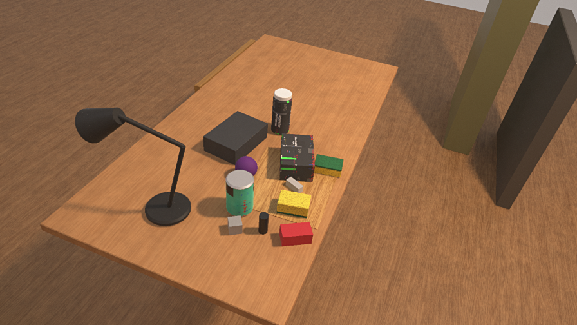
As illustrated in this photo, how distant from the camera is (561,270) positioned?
2.028 m

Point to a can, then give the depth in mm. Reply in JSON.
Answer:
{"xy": [239, 193], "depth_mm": 1072}

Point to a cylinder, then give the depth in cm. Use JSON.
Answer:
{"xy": [263, 223], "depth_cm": 106.7}

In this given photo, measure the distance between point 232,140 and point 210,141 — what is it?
66mm

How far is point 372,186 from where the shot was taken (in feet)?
7.810

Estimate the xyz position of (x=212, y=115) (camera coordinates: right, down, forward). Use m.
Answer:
(-0.270, -0.169, 1.495)

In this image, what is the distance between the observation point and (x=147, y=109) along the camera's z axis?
278.1 centimetres

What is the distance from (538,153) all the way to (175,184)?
1.839 m

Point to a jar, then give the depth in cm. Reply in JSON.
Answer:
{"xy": [281, 111], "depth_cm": 136.7}

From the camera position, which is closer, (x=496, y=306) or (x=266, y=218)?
(x=266, y=218)

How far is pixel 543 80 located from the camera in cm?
219.4

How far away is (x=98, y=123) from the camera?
3.086 feet

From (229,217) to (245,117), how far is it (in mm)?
431

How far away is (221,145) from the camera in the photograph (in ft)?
4.190

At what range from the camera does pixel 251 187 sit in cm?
108.4

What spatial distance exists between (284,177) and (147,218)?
404 millimetres

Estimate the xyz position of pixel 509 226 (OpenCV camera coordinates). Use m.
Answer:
(1.175, 0.338, 2.230)

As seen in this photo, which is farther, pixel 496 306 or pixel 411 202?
pixel 411 202

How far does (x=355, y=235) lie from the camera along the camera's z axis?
2.091 metres

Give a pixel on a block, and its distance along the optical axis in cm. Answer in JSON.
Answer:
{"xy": [235, 225], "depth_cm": 106.7}

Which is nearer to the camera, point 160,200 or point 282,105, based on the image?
point 160,200
